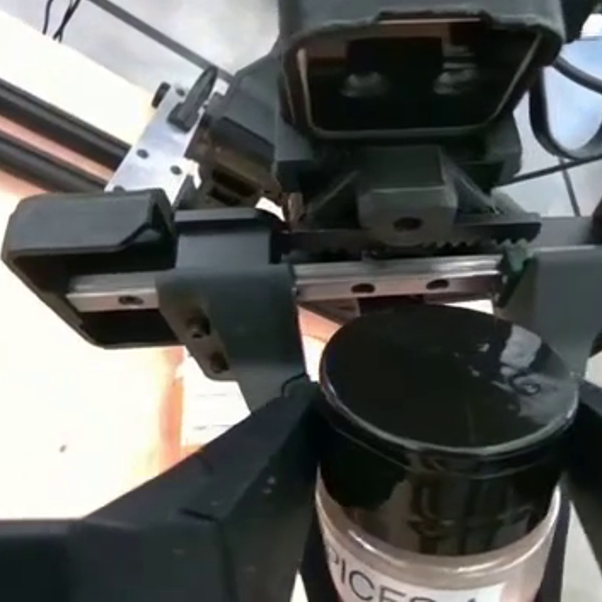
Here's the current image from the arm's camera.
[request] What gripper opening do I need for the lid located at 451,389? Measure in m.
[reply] Around 0.036 meters
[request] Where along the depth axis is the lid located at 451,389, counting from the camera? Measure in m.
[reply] Around 0.091 meters
